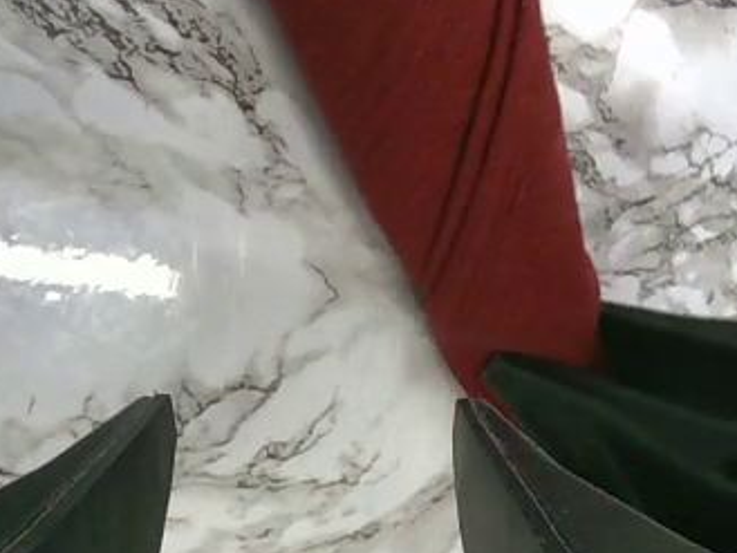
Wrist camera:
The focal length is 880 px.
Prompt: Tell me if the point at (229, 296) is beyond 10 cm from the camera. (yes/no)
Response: yes

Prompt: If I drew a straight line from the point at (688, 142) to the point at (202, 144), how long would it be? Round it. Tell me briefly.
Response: It's about 20 cm.

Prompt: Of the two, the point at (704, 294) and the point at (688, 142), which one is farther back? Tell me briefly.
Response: It's the point at (704, 294).

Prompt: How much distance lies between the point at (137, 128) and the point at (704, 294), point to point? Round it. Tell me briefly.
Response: Somewhere around 27 cm.

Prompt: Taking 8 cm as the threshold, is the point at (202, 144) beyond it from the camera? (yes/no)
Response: yes

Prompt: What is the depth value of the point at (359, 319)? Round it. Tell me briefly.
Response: About 25 cm from the camera.

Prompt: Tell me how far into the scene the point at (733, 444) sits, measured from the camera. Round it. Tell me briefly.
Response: It's about 20 cm away.

